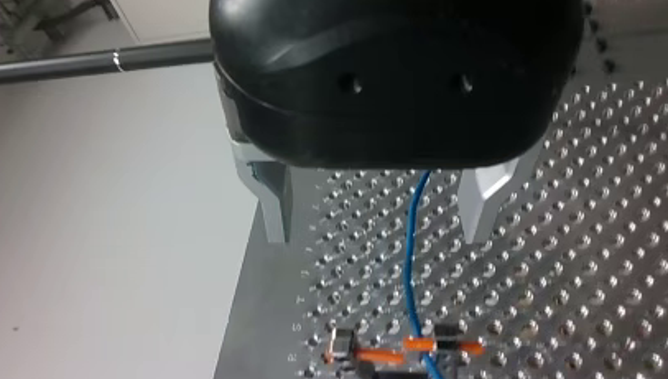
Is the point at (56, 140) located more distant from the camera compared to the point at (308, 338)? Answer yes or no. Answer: yes
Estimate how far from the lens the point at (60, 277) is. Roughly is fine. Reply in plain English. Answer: Looks like 1336 millimeters.
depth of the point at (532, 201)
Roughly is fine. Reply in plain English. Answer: Somewhere near 351 millimeters.
